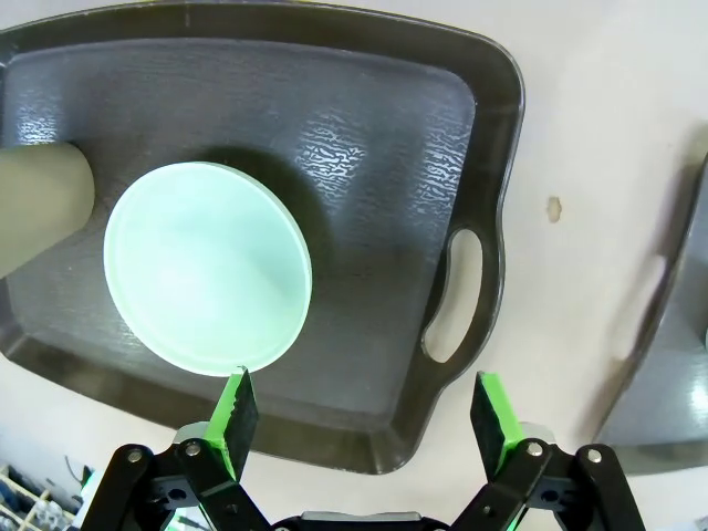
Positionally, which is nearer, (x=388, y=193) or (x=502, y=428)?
(x=502, y=428)

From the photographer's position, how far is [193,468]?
8.8cm

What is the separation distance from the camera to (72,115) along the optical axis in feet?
0.68

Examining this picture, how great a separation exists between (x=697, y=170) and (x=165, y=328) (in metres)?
0.35

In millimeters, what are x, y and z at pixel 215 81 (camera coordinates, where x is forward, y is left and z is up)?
(200, 79, 109)

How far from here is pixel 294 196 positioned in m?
0.22

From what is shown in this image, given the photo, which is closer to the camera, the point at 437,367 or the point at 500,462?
the point at 500,462

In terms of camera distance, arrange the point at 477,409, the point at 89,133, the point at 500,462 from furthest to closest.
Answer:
the point at 89,133, the point at 477,409, the point at 500,462

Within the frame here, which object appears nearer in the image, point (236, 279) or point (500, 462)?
point (500, 462)

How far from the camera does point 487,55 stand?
169mm

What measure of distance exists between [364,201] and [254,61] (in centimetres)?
10.1

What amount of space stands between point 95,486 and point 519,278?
640 millimetres

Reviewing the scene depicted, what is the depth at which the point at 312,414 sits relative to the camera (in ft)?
0.93

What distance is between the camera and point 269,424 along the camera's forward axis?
28.1 cm

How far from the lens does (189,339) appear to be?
0.21 meters

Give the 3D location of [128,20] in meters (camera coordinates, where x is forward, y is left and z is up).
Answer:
(0.173, 0.131, 0.147)

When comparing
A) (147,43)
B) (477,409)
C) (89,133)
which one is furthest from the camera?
(89,133)

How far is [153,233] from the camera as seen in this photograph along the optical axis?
0.19m

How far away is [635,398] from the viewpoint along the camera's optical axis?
261 mm

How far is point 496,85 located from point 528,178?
0.06m

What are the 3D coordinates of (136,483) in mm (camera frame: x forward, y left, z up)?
(77, 52, -50)

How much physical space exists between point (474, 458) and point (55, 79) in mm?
427

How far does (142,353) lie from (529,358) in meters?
0.28
